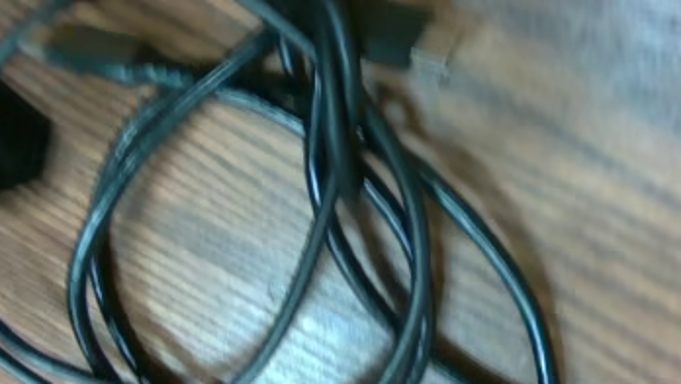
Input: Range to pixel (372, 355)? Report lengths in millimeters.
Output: 160 mm.
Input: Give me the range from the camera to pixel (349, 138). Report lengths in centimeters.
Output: 13.9 cm.
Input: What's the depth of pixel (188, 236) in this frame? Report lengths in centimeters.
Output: 16.5 cm.
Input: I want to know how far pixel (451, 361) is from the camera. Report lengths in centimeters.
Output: 15.6 cm.
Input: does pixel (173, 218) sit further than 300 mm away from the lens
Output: Nope.
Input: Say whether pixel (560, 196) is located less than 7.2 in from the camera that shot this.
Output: Yep.
